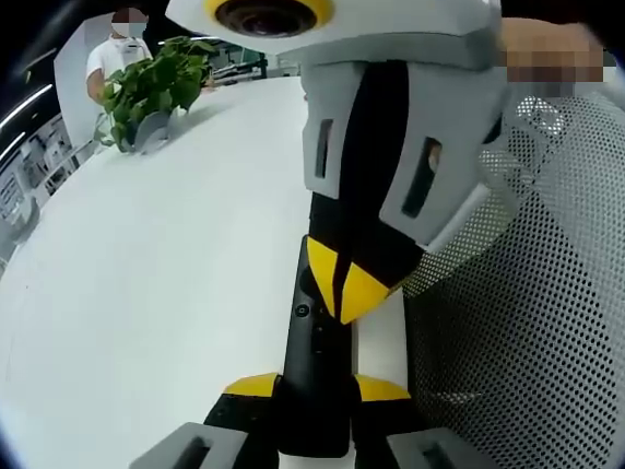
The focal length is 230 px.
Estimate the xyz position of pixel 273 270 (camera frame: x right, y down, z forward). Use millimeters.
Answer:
(-30, 27, 173)

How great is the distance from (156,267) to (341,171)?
0.187 meters

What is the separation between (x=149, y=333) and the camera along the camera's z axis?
13.2 cm

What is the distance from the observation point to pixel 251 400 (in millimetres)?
69

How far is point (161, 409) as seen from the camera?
3.65 inches

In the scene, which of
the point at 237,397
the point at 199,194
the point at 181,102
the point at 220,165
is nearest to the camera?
the point at 237,397

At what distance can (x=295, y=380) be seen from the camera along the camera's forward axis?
9.5 cm

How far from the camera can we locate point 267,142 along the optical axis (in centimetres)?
35.6

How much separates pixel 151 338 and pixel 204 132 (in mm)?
447

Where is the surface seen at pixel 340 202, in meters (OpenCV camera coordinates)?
(0.011, -0.013, 0.095)

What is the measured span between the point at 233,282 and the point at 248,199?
0.346 ft

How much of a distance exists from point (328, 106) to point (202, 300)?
15.1cm

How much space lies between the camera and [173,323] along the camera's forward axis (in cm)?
14.0

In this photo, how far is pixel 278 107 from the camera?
0.540 meters

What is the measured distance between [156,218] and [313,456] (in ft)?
0.901

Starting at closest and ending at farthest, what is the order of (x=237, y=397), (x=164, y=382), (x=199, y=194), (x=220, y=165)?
1. (x=237, y=397)
2. (x=164, y=382)
3. (x=199, y=194)
4. (x=220, y=165)

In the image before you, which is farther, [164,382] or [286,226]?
[286,226]

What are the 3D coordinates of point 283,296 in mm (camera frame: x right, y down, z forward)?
(-20, 43, 156)

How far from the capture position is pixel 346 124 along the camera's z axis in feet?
0.270

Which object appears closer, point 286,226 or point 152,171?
point 286,226

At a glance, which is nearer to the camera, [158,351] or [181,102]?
[158,351]

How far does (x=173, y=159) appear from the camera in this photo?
35.4 cm

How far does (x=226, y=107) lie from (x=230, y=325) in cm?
69.9
